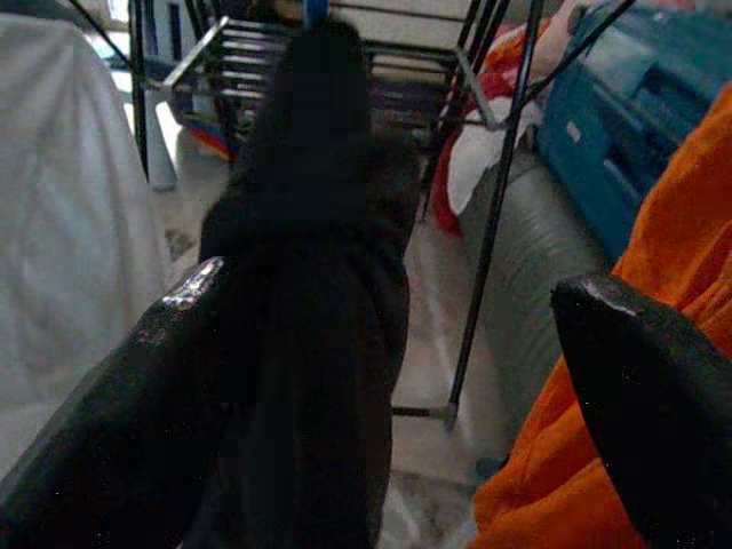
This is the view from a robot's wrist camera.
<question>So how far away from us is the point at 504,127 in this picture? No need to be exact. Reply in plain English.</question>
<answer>27 inches from the camera.</answer>
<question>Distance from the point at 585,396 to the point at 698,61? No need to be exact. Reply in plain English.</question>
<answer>About 23 inches.</answer>
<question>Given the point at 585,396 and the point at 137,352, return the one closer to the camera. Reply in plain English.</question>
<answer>The point at 137,352 sits closer.</answer>
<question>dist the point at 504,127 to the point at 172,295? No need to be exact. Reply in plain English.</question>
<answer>Roughly 27 inches.</answer>
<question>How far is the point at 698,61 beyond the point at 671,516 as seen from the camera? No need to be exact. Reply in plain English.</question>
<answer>17 inches farther.</answer>
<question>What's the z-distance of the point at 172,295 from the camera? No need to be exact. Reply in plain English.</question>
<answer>The camera is 3 inches from the point at 172,295.</answer>
